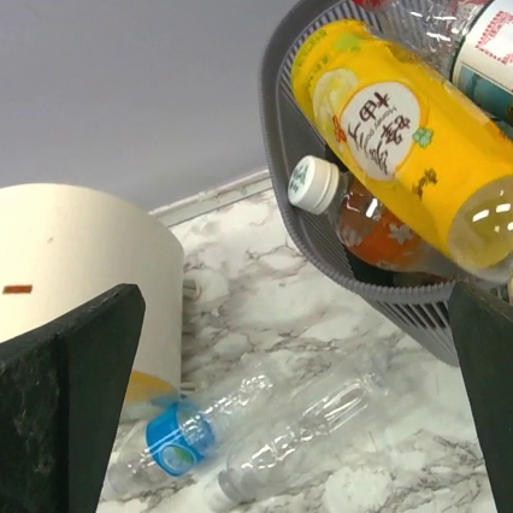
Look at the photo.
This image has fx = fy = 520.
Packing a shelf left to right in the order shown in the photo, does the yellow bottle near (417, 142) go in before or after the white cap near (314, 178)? after
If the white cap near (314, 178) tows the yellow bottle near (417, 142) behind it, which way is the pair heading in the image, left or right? left
